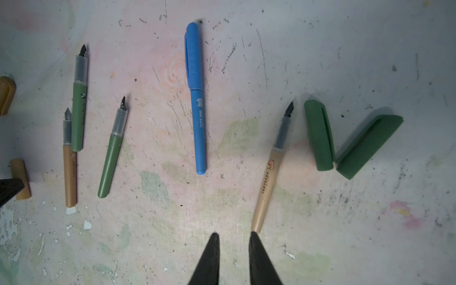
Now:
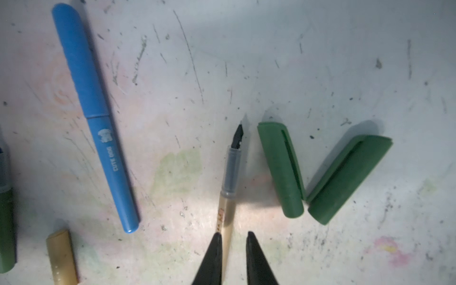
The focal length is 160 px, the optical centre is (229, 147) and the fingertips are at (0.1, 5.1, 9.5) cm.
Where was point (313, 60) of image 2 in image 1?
[347, 63]
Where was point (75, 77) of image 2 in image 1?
[190, 64]
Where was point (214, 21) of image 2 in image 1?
[282, 36]
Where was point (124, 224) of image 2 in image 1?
[197, 167]
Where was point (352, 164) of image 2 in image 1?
[372, 135]
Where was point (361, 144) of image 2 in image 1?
[380, 121]
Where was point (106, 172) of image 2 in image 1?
[194, 127]
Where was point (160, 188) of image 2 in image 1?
[225, 145]
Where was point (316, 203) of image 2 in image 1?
[344, 164]
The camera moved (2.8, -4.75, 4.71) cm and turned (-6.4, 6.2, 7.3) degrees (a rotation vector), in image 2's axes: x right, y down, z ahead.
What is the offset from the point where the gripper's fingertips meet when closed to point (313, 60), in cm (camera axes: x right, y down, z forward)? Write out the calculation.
Match in image 1: (347, 63)
Lens distortion: small, but non-square pixels can throw off triangulation
Depth by eye ≈ 9.2 cm
Right of the camera ≈ 4.8 cm
Down from the camera ≈ -4.6 cm
From the fingertips = (right, down, depth) - fingertips = (4.8, -4.6, 9.2) - (0.1, 5.1, 9.5) = (4.7, -9.7, -0.3) cm
Would closing now pinch that exact spot? no
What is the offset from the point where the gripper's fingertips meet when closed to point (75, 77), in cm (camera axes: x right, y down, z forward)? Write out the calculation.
Match in image 1: (190, 64)
Lens distortion: small
Corrected for the turn = (190, 64) rotated by (6.4, -6.2, -7.3) degrees = (155, 44)
Disparity in x = 155 - 75 = 80 px
Pixels from centre = 155 - 229 = -74 px
Depth = (focal length * move right - pixels from centre * move ahead) / disparity = (160 * 2.8 - (-74) * 4.71) / 80 = (448 - (-348.54)) / 80 = 796.54 / 80 = 10.0 cm
Right of the camera ≈ -9.6 cm
Down from the camera ≈ -4.1 cm
From the fingertips = (right, down, depth) - fingertips = (-9.6, -4.1, 10.0) - (0.1, 5.1, 9.5) = (-9.7, -9.2, 0.5) cm
Would closing now pinch that exact spot? no
